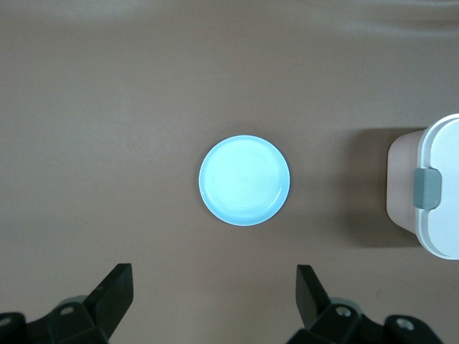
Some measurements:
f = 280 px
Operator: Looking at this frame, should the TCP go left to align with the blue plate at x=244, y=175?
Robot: No
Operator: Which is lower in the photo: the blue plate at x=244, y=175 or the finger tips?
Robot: The finger tips
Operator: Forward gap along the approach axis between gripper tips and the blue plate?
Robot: 420 mm
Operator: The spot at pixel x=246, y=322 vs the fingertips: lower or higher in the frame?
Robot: Lower
